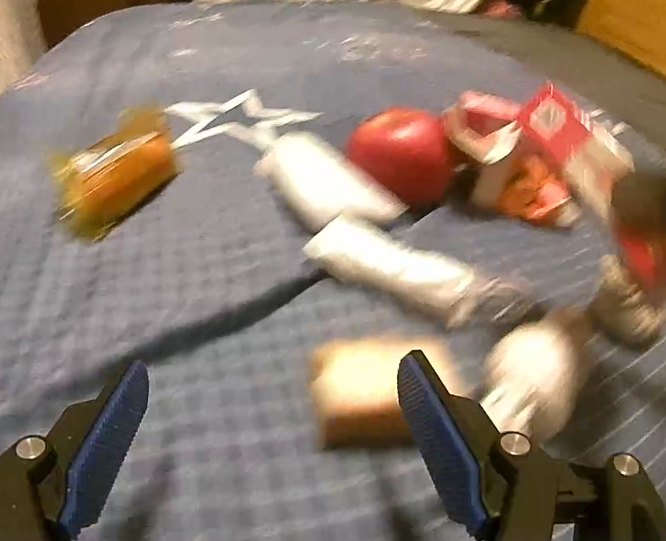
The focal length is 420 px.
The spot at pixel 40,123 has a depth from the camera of 34.6 centimetres.
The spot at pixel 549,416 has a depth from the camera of 13.7 centimetres.
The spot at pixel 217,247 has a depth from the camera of 23.1 centimetres.
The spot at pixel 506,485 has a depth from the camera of 6.9 centimetres.
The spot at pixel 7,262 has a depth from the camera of 20.2 centimetres.
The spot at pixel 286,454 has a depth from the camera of 14.5 centimetres.
